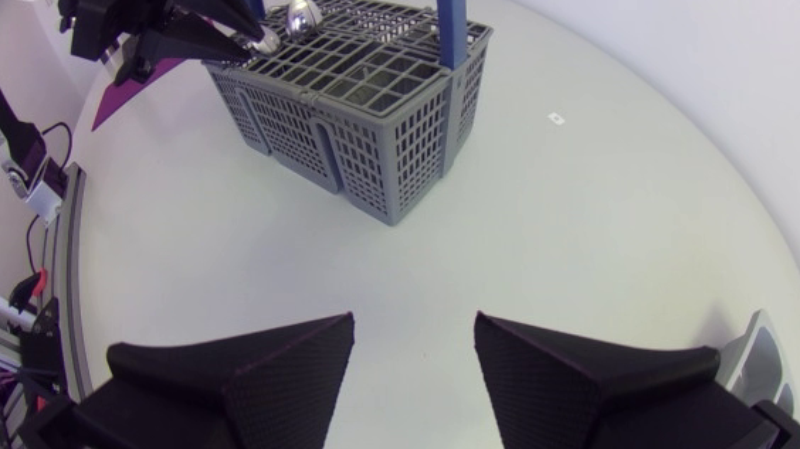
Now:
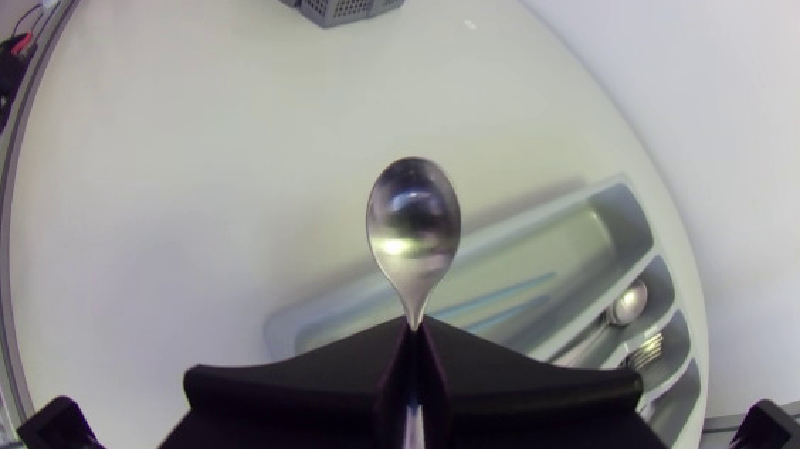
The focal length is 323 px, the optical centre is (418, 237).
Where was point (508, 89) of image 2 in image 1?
[632, 220]
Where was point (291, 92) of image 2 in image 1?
[394, 366]
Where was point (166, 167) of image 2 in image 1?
out of view
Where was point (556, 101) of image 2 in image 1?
[676, 197]
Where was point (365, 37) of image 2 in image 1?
[450, 219]
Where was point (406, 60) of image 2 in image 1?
[513, 241]
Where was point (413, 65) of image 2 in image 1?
[525, 248]
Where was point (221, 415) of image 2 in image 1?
on the gripper
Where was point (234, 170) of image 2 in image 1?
out of view
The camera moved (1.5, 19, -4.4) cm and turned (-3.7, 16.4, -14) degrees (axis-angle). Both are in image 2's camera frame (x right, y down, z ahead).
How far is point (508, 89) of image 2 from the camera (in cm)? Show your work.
In image 1: (632, 220)
Lens distortion: too large to triangulate
Estimated depth: about 36.1 cm
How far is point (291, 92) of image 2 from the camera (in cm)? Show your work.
In image 1: (394, 366)
Lens distortion: too large to triangulate
Estimated depth: about 24.6 cm
